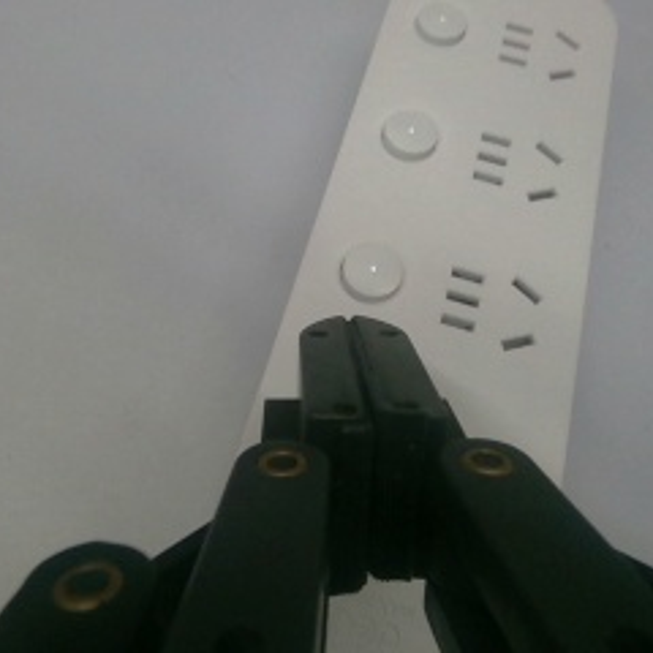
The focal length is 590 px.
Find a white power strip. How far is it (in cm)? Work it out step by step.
Position in the image: (450, 254)
Edge pixels: (322, 209), (589, 242)
Span in pixels = sqrt((589 - 322)**2 + (242 - 209)**2) = 269 px
Physical span ~ 7.1 cm
Distance = focal length * physical span / span in pixels = 590 * 7.1 / 269 = 15.6 cm
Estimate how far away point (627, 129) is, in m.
0.207
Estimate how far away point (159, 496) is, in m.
0.151
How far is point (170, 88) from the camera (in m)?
0.202
